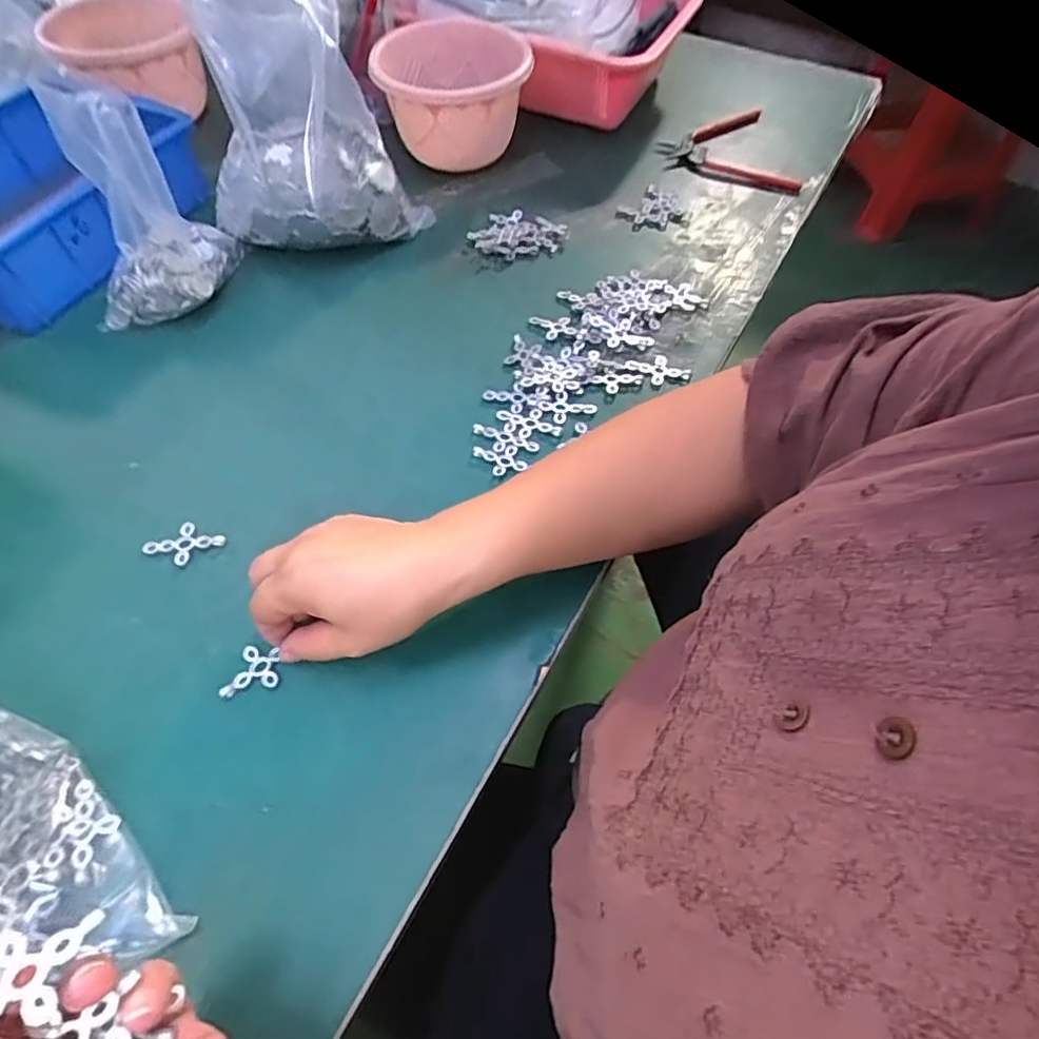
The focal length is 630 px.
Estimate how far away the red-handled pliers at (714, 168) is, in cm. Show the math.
Edges: (657, 151), (801, 183)
Real size parallel to the image plane ≈ 16.2 cm
Apparent size = √((801 − 657)² + (183 − 151)²) = 148 px
Depth = focal length × real size / apparent size = 630 × 16.2 / 148 = 69.0 cm
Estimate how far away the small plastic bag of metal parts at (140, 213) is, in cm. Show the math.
Edges: (62, 66), (141, 325)
Real size parallel to the image plane ≈ 19.9 cm
Apparent size = √((141 − 62)² + (325 − 66)²) = 271 px
Depth = focal length × real size / apparent size = 630 × 19.9 / 271 = 46.3 cm
